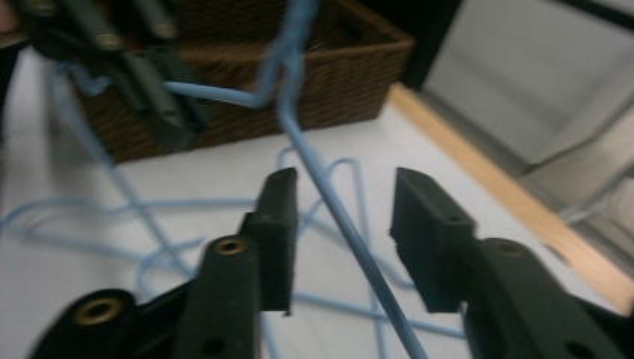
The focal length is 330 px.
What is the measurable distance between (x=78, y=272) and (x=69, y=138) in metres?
0.166

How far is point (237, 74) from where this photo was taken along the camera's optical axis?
1.056 feet

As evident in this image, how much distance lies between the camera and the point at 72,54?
0.134 m

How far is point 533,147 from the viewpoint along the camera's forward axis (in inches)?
62.19

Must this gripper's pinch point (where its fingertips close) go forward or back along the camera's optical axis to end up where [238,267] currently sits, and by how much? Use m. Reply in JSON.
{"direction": "back", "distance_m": 0.051}

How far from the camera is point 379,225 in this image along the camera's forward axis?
1.149 ft

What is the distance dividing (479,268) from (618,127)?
2.980 meters

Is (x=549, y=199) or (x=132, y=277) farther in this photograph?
(x=549, y=199)

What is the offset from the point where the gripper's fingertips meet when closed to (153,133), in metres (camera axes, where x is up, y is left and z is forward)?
(0.026, 0.078, 0.026)

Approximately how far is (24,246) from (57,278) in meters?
0.043

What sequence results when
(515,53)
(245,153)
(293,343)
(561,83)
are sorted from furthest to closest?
1. (515,53)
2. (561,83)
3. (245,153)
4. (293,343)

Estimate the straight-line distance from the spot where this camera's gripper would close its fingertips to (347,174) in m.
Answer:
0.287

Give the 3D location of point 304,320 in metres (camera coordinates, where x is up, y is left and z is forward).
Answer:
(-0.115, 0.010, 0.262)

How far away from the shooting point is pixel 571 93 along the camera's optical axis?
1396mm

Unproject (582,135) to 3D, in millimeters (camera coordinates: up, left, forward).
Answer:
(236, -1445, 1752)

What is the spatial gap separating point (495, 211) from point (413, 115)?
0.731ft

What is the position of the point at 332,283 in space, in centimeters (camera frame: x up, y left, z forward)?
(-9.3, -1.5, 29.0)

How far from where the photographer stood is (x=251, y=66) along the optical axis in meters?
0.324

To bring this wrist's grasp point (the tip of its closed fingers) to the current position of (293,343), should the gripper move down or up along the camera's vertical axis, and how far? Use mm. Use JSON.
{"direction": "down", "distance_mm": 119}

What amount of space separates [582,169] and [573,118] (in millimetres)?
537

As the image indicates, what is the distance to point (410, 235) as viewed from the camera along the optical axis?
0.086m

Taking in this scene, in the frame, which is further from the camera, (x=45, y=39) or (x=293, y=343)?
(x=293, y=343)

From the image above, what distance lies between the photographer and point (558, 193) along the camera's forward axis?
5.170ft

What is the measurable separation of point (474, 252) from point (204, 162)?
333 mm

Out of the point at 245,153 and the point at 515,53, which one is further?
the point at 515,53

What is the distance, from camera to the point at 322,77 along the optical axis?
1.259 ft

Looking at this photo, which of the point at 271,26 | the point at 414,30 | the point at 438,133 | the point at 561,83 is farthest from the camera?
the point at 414,30
